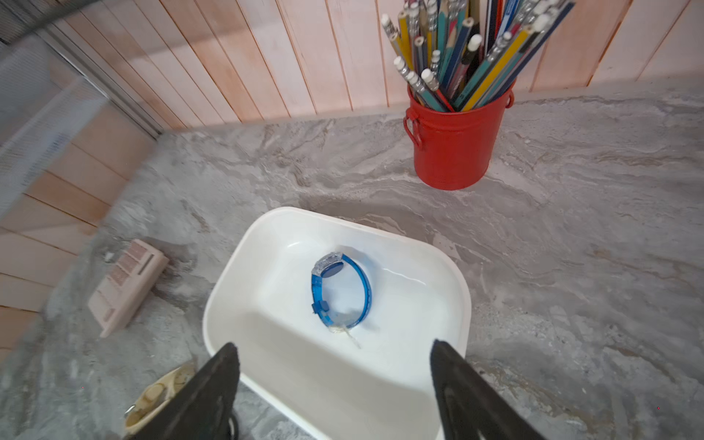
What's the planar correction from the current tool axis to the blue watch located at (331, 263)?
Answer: 0.9 cm left / 8.0 cm down
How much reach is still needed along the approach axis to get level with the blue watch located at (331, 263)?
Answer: 16.5 cm
